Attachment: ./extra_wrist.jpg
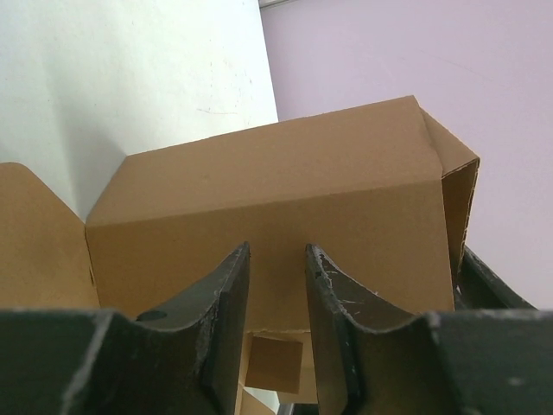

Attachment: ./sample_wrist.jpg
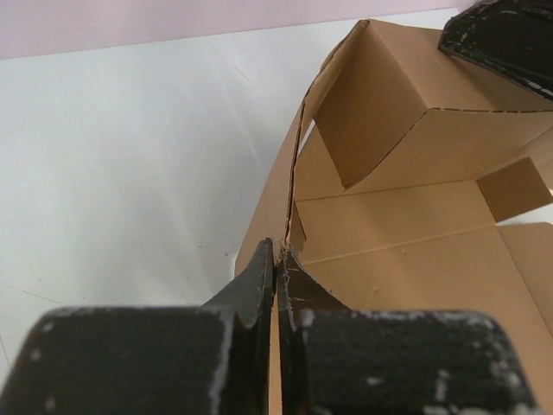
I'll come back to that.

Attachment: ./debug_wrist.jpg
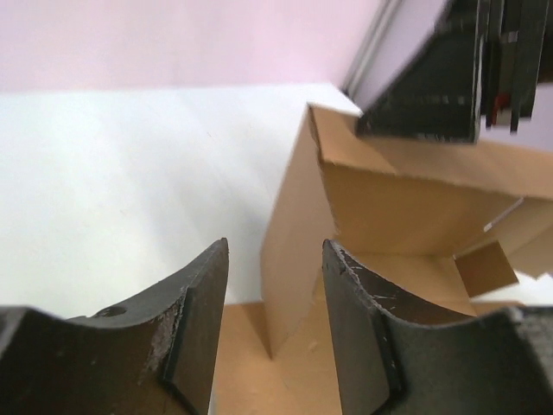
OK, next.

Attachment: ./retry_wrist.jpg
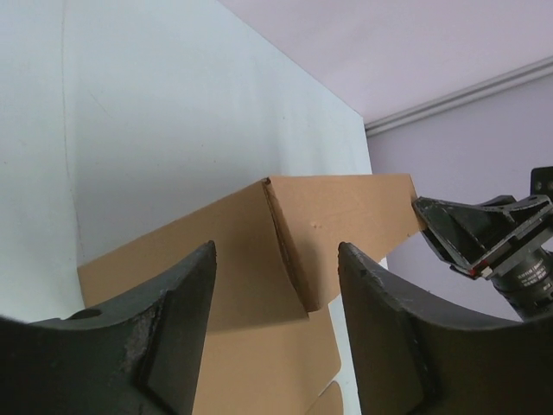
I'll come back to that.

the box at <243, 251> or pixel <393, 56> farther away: Pixel <393, 56>
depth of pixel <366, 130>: 88.7cm
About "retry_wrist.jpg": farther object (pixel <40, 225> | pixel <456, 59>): Pixel <456, 59>
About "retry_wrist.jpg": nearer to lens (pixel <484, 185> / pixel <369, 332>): Pixel <369, 332>
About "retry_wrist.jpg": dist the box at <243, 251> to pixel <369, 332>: 7.6cm
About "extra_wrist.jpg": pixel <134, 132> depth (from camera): 23.6cm
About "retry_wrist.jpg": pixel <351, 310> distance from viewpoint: 12.2cm
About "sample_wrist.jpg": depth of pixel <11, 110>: 27.6cm
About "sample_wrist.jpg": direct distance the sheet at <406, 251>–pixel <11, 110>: 36.1cm
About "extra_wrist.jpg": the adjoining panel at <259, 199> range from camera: 16.2cm
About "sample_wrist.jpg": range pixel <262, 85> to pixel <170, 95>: 9.8cm
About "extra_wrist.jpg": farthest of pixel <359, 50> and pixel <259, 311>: Pixel <359, 50>
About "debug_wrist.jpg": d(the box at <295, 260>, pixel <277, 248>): 5.1cm
